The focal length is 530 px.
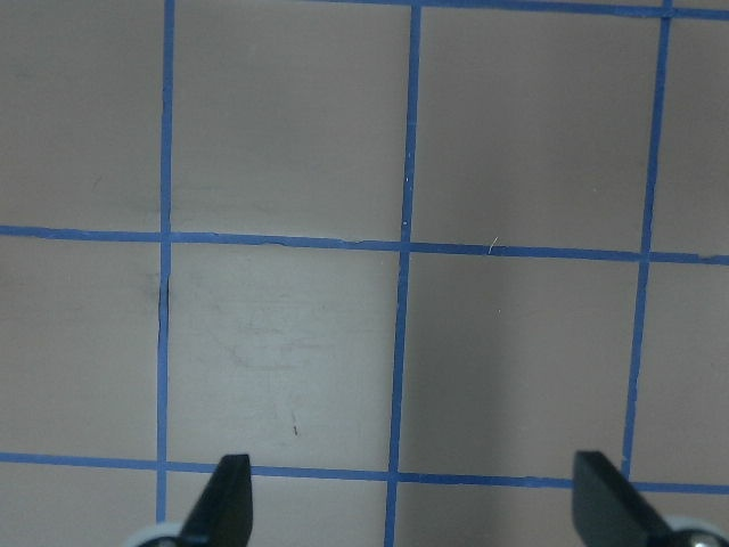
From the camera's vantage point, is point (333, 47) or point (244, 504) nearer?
point (244, 504)

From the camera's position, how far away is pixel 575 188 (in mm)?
524

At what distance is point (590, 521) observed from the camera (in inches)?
5.29

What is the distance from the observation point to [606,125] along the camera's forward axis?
1.704 ft

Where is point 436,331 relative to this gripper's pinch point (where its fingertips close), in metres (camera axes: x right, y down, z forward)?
(0.057, 0.001, 0.375)

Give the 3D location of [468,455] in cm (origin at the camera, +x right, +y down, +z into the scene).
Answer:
(10.3, 18.9, 54.5)

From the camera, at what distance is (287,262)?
532 millimetres

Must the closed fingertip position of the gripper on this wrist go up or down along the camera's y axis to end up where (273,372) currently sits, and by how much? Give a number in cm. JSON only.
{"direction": "down", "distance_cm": 4.4}

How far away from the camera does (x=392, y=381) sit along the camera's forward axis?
0.54m

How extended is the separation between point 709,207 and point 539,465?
31.2 centimetres

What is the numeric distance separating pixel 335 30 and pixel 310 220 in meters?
0.19

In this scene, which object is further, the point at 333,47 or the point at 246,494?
the point at 333,47

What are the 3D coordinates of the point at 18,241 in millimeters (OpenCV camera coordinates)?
(-355, -32, 531)

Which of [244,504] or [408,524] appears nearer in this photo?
[244,504]

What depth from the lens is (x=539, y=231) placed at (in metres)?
0.53

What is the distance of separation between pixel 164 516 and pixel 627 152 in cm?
60.3

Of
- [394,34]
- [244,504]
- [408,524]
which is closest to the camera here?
[244,504]

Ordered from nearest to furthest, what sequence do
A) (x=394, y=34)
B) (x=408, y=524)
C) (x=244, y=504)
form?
1. (x=244, y=504)
2. (x=394, y=34)
3. (x=408, y=524)

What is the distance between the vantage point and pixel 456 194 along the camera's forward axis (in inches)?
20.69

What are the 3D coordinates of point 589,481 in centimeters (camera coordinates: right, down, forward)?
(5.6, 5.4, 13.5)

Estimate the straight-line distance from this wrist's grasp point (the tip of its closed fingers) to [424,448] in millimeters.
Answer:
406

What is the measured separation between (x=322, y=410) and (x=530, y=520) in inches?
9.66

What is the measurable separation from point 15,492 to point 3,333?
0.17m

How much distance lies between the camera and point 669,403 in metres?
0.54

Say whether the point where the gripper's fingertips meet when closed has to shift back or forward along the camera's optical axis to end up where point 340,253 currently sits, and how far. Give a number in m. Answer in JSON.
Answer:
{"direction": "forward", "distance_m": 0.370}

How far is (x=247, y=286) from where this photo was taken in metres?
0.53

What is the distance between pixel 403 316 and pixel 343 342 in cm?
6.7
